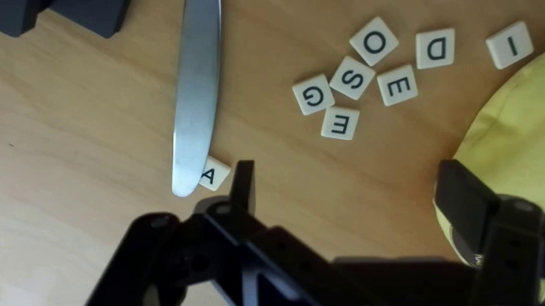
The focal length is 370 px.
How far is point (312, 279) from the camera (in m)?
0.081
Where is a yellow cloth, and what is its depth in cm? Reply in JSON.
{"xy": [531, 148], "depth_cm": 18.6}
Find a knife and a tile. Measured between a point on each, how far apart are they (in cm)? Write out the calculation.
Knife: pixel (197, 84), depth ≈ 19.9 cm
Tile: pixel (374, 42), depth ≈ 19.0 cm
Offset across the image ≈ 9.4 cm
Depth offset = 19.9 - 19.0 = 0.9 cm
Total distance = sqrt(offset across the image^2 + depth offset^2) = sqrt(9.4^2 + 0.9^2) = 9.4 cm
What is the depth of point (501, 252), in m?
0.089
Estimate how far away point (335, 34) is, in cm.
19.0
